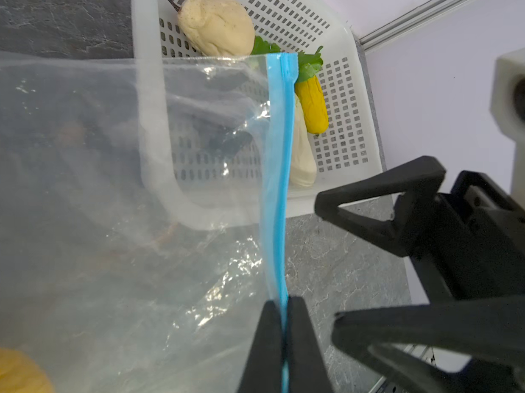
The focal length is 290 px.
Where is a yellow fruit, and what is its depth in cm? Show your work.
Pixel: (308, 89)
Opposite edges: (305, 80), (321, 132)
Span in the image = √((321 − 305)² + (132 − 80)²) = 54 px
Actual span ≈ 7.8 cm
Depth = focal length × actual span ÷ span in the image = 290 × 7.8 ÷ 54 = 41.9 cm
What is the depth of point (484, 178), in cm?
17.0
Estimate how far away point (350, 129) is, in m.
0.449
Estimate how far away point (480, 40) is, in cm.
68.6
